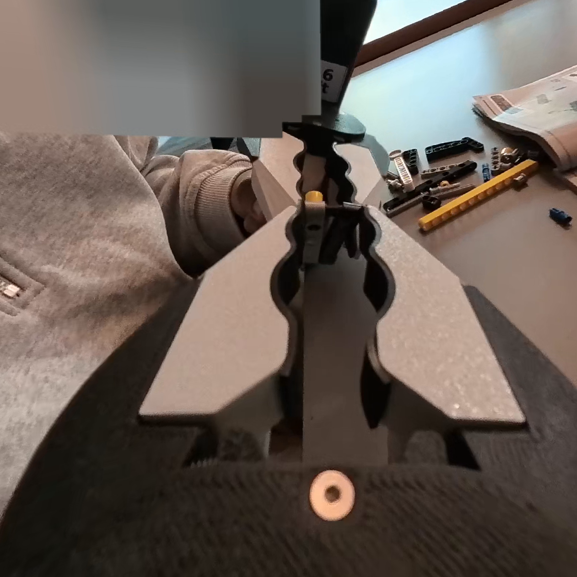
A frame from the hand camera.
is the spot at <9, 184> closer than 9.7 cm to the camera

no

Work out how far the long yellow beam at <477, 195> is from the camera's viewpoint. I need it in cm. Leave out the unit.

25.4

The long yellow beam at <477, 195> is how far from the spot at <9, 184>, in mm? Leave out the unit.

298

